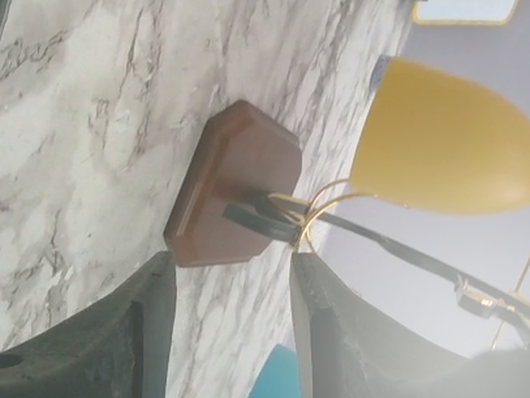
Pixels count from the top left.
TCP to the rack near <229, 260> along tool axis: 172 millimetres
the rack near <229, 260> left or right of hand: Left
